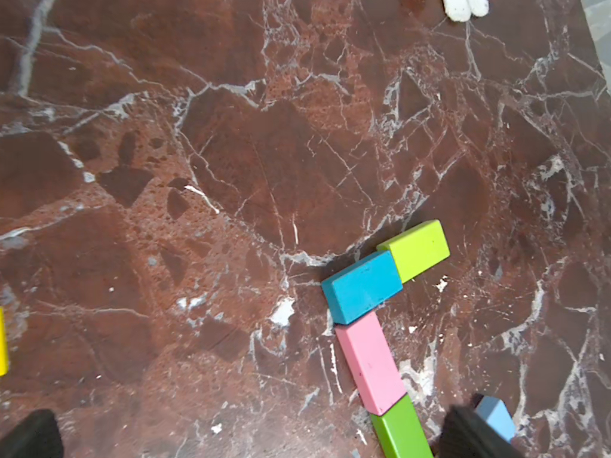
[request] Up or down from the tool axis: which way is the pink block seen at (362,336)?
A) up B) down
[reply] B)
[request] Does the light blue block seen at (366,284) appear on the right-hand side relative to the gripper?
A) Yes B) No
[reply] A)
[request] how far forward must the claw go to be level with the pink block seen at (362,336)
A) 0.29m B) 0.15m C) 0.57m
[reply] B)
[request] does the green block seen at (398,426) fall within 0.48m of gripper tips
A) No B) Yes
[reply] B)
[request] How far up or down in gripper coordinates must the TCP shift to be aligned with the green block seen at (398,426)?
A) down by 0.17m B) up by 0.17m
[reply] A)
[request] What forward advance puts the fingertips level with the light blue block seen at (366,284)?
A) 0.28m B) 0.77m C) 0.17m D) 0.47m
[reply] C)
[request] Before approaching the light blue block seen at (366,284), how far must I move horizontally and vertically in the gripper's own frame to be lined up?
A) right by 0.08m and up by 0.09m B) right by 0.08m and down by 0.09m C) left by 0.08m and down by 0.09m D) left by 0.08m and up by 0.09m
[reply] B)
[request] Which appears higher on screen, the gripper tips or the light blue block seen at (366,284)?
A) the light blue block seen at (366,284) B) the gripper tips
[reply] A)
